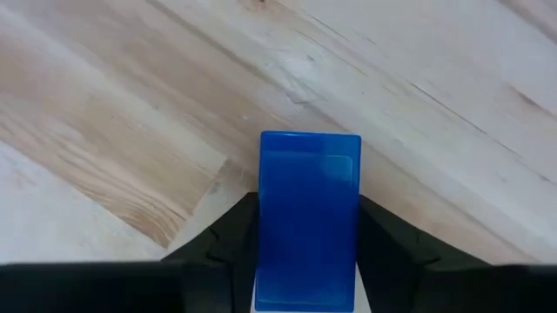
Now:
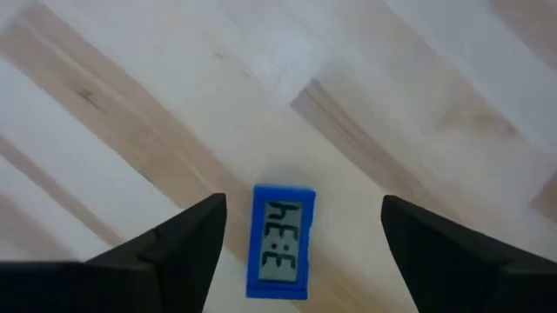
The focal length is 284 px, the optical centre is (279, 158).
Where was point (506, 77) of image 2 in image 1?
out of view
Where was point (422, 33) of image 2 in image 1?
out of view
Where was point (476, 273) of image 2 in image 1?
on the gripper
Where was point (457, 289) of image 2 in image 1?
on the gripper
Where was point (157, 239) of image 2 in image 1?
on the gripper
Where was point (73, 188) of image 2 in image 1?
out of view
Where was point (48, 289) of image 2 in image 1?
on the gripper
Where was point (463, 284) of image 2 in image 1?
on the gripper
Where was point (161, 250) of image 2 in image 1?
on the gripper
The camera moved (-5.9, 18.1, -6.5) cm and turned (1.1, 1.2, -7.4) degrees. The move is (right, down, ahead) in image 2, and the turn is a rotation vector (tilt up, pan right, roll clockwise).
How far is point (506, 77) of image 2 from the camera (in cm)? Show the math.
Same point in image 1: out of view, so can't triangulate
Depth by eye ≈ 18.1 cm
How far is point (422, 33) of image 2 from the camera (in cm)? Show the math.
Same point in image 1: out of view, so can't triangulate
Depth by eye ≈ 17.8 cm
